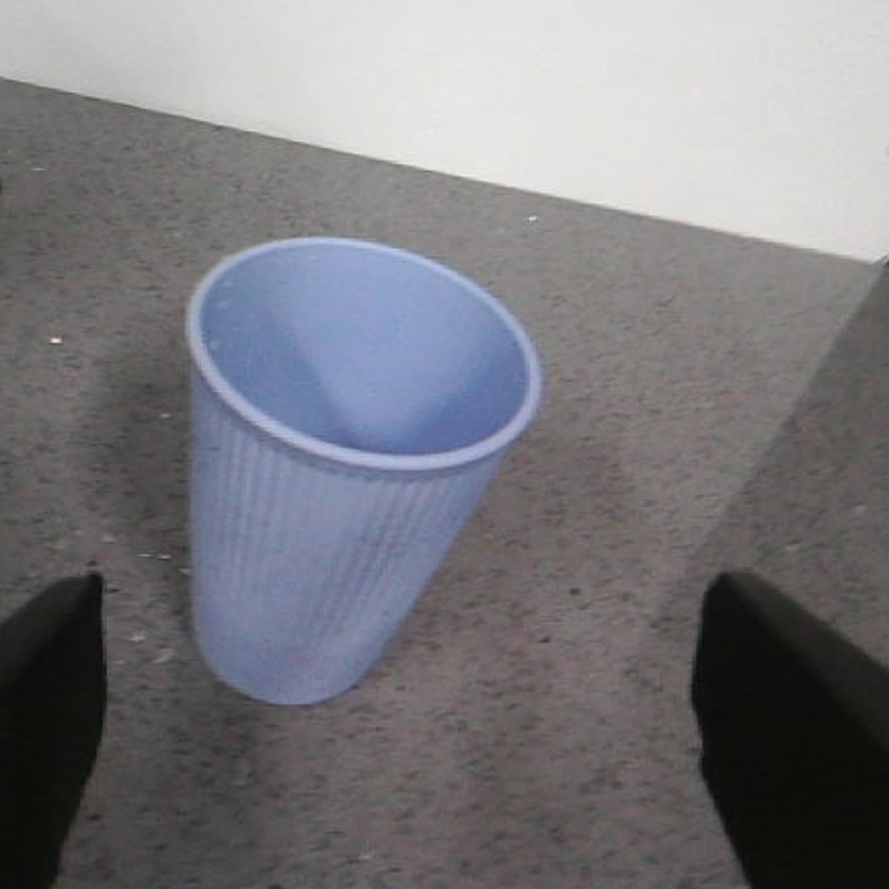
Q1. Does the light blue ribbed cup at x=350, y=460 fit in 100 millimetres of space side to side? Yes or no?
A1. yes

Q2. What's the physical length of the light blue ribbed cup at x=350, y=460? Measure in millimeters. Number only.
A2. 114

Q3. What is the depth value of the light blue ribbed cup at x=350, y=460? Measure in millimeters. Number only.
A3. 198

